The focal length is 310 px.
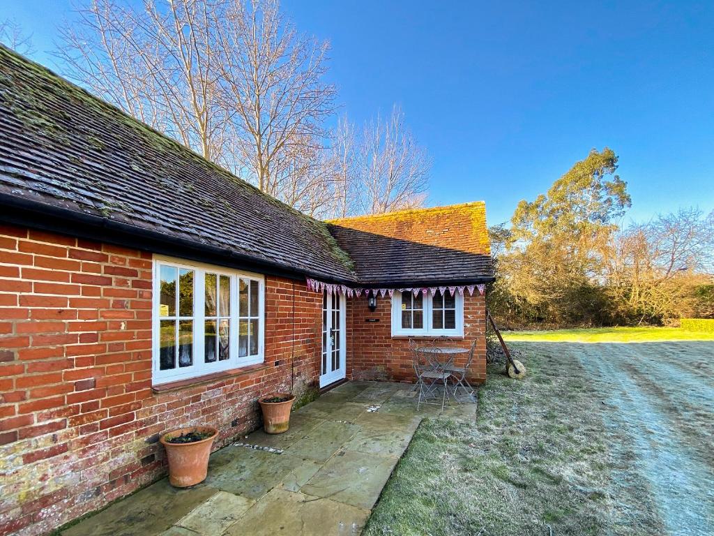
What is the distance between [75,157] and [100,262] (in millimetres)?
1423

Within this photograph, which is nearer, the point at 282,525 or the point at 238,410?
the point at 282,525

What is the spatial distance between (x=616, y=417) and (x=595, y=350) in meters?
8.74

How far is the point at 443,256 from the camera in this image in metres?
8.18

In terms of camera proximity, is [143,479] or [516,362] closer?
[143,479]

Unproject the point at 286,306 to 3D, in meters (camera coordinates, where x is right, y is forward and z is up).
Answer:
(-1.25, 5.61, -0.68)

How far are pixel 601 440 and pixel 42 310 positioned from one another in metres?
6.57

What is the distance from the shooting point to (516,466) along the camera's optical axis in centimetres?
368

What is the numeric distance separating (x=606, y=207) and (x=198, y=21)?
2977 centimetres

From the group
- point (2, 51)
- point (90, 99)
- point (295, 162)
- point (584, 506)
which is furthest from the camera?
point (295, 162)

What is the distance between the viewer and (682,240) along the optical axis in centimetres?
2083

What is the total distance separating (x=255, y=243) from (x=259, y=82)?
1128 centimetres

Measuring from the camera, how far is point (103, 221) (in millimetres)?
2695

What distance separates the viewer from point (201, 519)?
106 inches

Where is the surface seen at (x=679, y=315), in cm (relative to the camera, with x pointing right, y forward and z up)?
(2027, 1970, -296)

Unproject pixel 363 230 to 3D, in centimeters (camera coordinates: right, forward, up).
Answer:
(22, 1022, 122)

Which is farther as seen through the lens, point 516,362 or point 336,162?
point 336,162

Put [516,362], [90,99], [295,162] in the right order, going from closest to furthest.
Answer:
[90,99] < [516,362] < [295,162]

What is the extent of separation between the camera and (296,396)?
5.78m

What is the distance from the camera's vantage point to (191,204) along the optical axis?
4547 mm

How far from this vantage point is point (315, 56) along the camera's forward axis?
512 inches

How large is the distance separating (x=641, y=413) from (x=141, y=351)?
7.78m

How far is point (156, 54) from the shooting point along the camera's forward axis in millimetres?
11664
